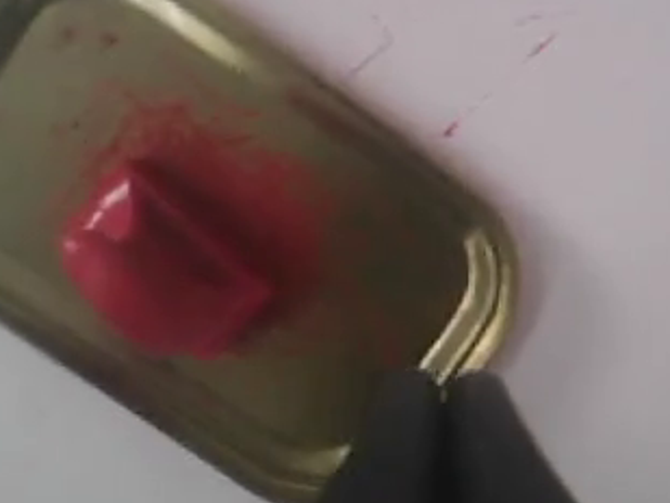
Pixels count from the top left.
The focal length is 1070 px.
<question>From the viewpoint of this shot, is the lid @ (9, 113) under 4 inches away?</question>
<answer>no</answer>
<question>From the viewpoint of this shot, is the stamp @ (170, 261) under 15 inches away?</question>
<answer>yes</answer>
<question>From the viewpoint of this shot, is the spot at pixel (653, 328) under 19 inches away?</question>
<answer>yes</answer>
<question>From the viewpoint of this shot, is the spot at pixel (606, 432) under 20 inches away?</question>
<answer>yes</answer>
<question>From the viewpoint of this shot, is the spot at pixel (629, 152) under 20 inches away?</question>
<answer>yes</answer>
